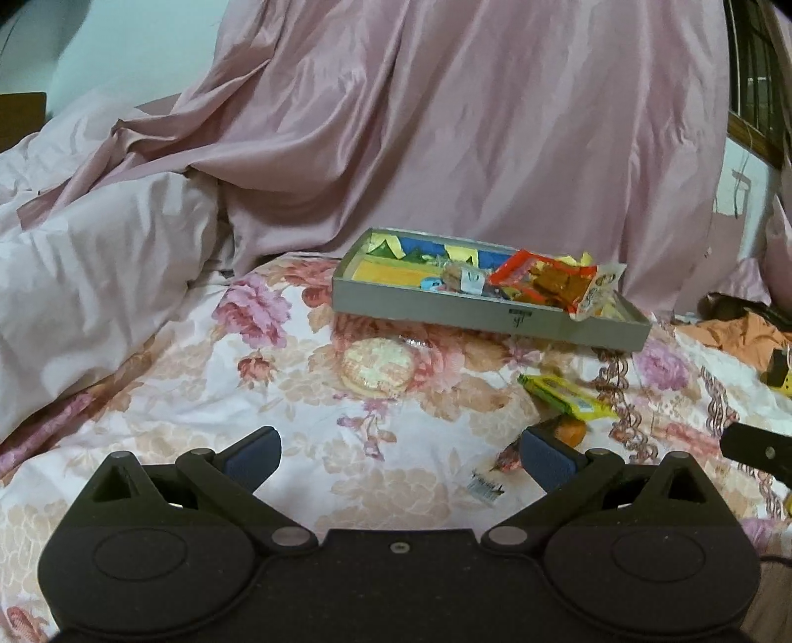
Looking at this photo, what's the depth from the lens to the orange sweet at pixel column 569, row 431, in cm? ~30.1 centimeters
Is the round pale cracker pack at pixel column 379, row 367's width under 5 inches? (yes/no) yes
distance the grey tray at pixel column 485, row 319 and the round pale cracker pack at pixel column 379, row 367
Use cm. ~11.3 centimeters
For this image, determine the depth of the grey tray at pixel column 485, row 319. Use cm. ~34.9 centimeters
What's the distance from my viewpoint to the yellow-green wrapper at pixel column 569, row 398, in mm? ~315 millimeters
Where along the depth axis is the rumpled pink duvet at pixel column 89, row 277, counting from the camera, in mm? ~243 millimeters
